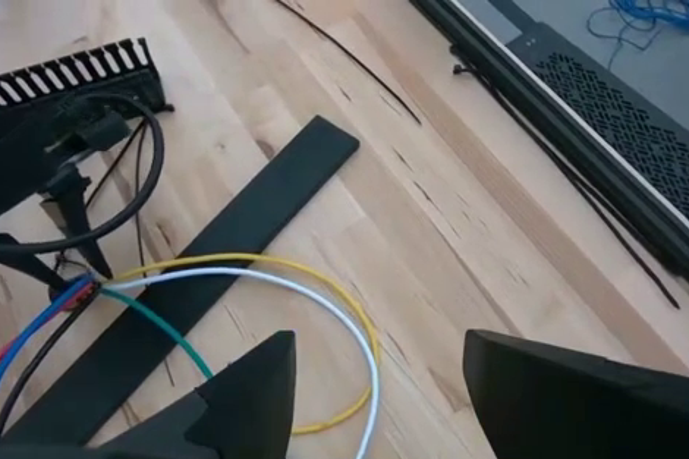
How do I reposition the tool tip sideways and up or down so it's aimed at the black strip at (106,374)? Tell me briefly. -> 187 millimeters to the left and 150 millimeters down should do it.
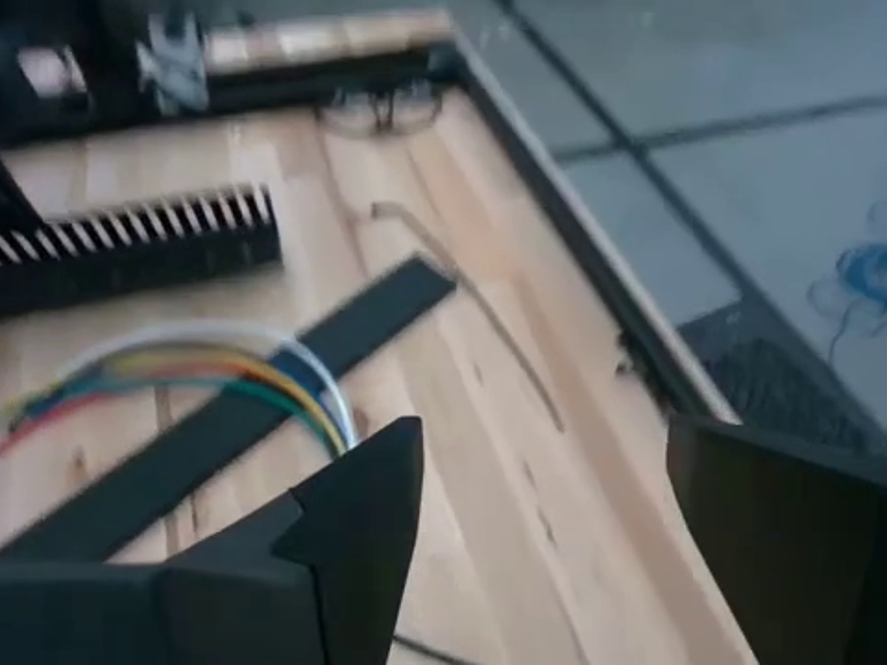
How do I reposition the tool tip sideways and up or down so it's aimed at the black strip at (106,516)? Tell me briefly. -> 254 millimeters to the left and 184 millimeters down should do it.
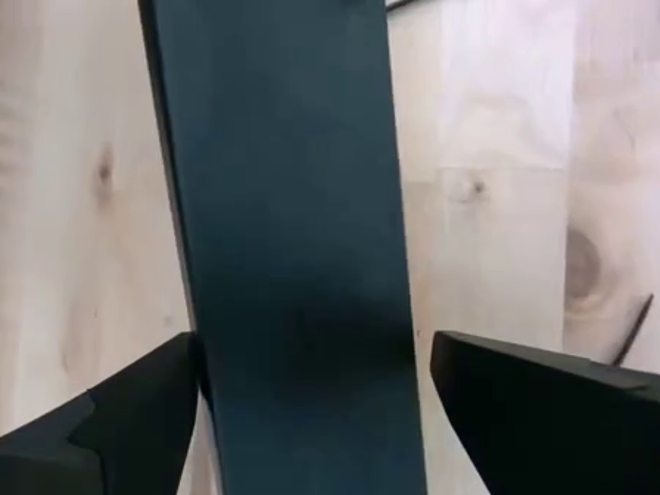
How do I reposition the tool tip sideways and up or down so it's aimed at the wide black bar at (271,71)? Tell me briefly. -> 10 millimeters to the left and 59 millimeters up should do it.
